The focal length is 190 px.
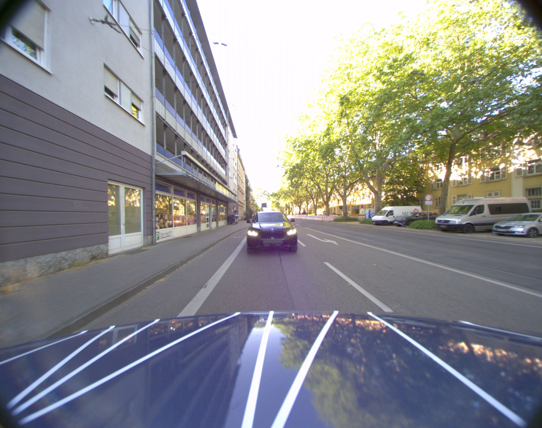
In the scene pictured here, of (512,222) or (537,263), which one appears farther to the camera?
(512,222)

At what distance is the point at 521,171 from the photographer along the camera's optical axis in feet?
67.1

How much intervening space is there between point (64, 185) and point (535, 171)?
35.9 metres

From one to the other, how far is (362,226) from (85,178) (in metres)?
23.6

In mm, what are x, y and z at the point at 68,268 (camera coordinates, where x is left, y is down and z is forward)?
(5065, 1290, 4727)

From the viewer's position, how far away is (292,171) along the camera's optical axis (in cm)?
3811

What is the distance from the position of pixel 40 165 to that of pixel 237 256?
573cm

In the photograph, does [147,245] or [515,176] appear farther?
[515,176]

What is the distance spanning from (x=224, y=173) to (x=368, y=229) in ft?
60.9

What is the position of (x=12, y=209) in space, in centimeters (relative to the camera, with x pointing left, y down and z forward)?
(501, -13, 368)

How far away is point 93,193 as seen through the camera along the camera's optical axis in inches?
216

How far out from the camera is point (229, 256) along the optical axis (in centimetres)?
761

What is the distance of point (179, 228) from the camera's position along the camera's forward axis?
37.5ft

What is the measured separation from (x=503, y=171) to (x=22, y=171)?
37.0 metres

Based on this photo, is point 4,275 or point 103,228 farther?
point 103,228

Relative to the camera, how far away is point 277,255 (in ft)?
25.1

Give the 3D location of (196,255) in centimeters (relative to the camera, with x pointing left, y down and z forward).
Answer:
(294, 153, 745)

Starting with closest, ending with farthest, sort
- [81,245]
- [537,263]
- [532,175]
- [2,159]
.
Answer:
[2,159]
[81,245]
[537,263]
[532,175]

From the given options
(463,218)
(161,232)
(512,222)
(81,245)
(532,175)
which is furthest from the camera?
(532,175)

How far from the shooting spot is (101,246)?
5.69m

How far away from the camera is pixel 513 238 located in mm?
11711

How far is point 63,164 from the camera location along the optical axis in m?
4.64

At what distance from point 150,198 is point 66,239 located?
380 cm
